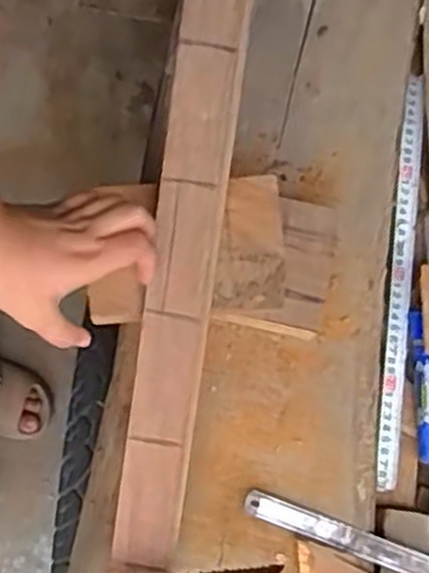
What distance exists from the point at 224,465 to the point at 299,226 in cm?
21.1

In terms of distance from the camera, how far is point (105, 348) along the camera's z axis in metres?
0.792

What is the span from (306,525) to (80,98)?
3.429ft

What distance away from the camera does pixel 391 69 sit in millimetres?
749

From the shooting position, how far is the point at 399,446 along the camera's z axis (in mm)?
708

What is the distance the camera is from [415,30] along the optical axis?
764mm

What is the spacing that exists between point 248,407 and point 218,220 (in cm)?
17.4

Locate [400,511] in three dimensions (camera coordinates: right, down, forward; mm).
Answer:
(157, 192, 684)

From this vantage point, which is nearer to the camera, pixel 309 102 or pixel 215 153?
pixel 215 153

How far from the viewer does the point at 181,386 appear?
1.917 feet

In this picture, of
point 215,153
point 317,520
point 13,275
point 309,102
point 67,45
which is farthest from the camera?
point 67,45

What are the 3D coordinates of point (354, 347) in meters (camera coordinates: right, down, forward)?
(0.119, 0.053, 0.689)

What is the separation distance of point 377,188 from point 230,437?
0.258 metres

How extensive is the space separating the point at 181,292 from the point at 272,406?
14.7cm

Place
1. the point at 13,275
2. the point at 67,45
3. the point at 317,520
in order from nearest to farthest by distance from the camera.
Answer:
the point at 13,275 < the point at 317,520 < the point at 67,45

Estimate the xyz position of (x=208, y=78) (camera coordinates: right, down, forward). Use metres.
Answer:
(-0.005, -0.152, 0.575)

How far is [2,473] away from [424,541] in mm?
821

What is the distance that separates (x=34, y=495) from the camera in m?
1.287

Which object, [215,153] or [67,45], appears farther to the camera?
[67,45]

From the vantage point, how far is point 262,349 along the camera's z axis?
0.683 metres

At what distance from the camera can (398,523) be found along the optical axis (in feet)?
2.209

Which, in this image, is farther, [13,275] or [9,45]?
[9,45]

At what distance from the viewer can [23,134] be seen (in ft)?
4.758
